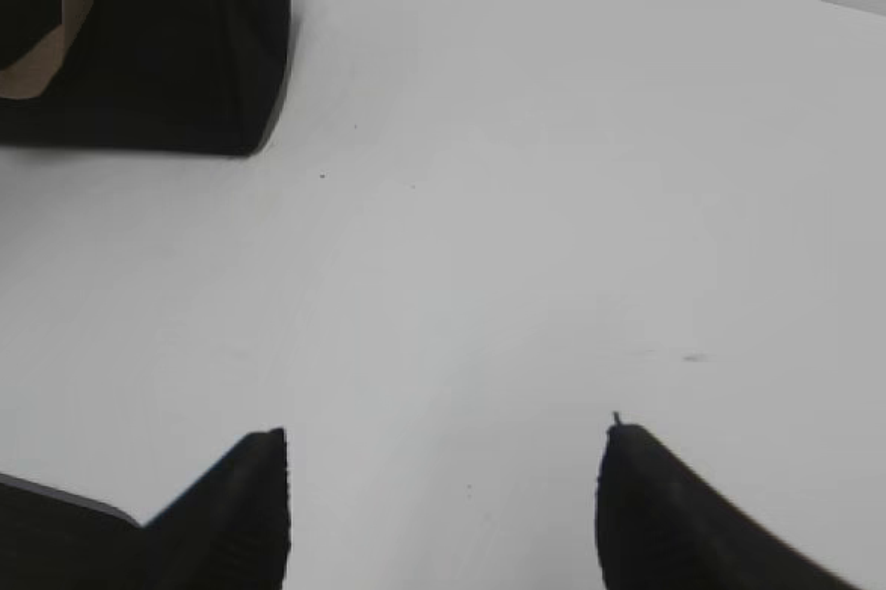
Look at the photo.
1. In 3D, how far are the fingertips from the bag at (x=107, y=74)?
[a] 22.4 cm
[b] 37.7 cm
b
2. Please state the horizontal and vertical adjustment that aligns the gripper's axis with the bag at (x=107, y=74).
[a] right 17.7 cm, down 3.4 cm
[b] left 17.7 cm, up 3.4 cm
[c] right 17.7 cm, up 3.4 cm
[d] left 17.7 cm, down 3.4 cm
b
